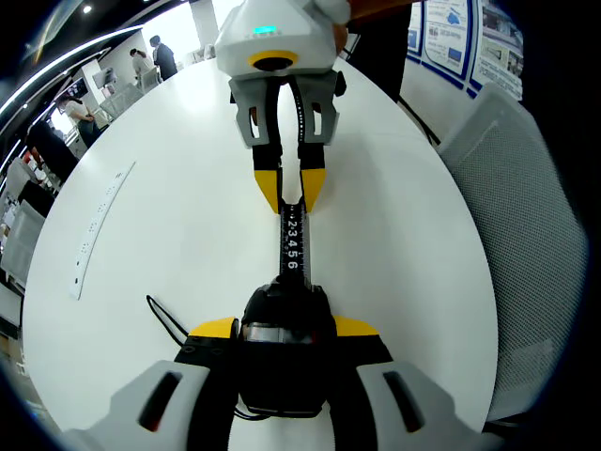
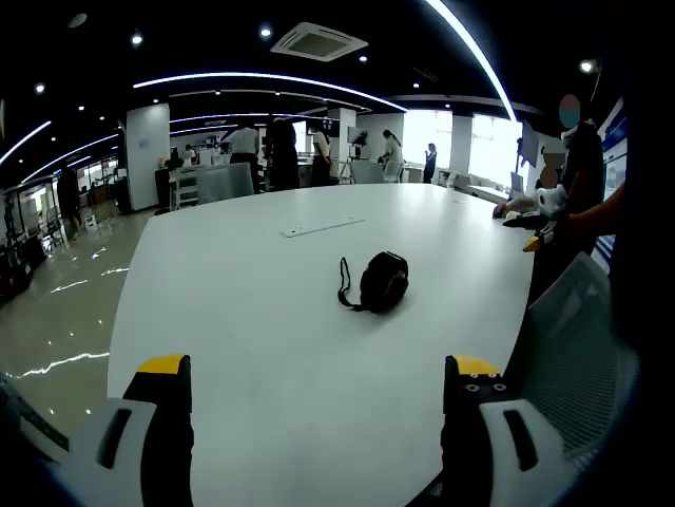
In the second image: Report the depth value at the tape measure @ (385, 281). The range from the camera to the tape measure @ (385, 281) is 0.328 m.
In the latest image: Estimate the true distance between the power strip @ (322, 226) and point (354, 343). Going straight from the power strip @ (322, 226) to point (354, 343) covers 0.442 m.
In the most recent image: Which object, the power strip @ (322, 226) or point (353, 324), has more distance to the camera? Seen from the camera, of the power strip @ (322, 226) and point (353, 324) the further one is the power strip @ (322, 226).
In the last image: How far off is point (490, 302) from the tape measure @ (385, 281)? The actual distance between the tape measure @ (385, 281) and point (490, 302) is close to 0.239 m.
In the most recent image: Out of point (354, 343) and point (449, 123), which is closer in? Of point (354, 343) and point (449, 123), the shallower in depth is point (354, 343).
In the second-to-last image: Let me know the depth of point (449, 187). Judging by eye, point (449, 187) is 0.219 m from the camera.
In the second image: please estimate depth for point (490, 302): The z-distance from the camera to point (490, 302) is 0.349 m.
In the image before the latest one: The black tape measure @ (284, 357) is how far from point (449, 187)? The straight-line distance between point (449, 187) and the black tape measure @ (284, 357) is 0.295 m.
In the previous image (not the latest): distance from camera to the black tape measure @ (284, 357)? Judging by eye, the black tape measure @ (284, 357) is 0.071 m from the camera.
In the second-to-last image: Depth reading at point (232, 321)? Point (232, 321) has a depth from the camera of 0.100 m.
